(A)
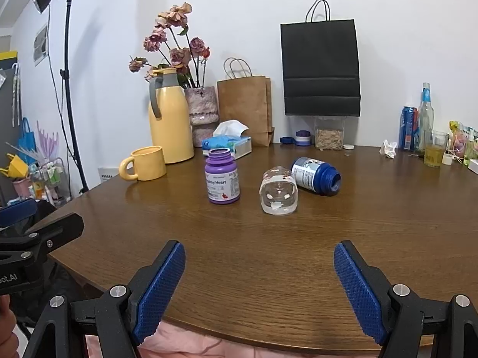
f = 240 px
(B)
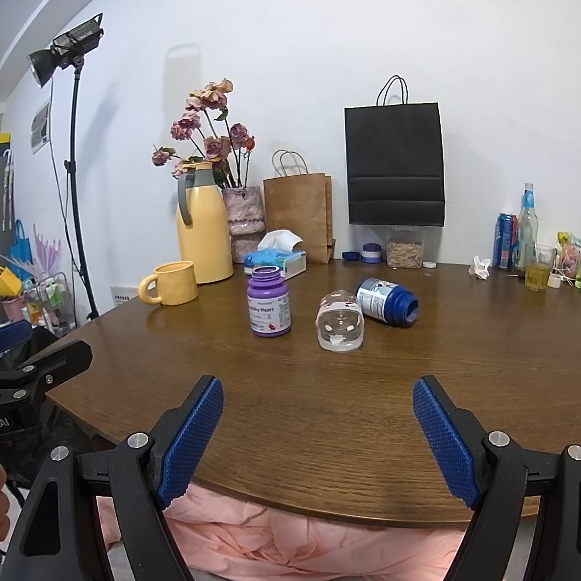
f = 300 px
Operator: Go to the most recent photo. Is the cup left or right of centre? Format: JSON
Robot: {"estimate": "right"}
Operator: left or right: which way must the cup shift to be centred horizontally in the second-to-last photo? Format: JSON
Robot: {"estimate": "left"}
